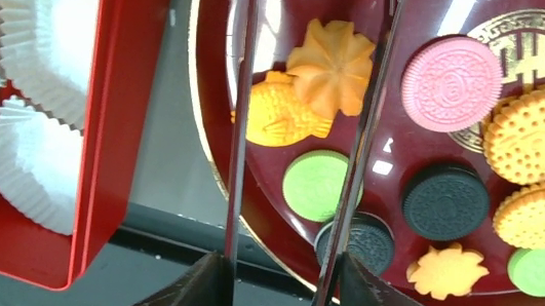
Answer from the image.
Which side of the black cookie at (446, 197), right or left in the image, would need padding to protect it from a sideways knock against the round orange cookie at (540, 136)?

right

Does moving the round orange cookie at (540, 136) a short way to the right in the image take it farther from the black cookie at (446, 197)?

yes

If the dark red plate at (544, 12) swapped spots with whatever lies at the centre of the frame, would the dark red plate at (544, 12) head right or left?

left

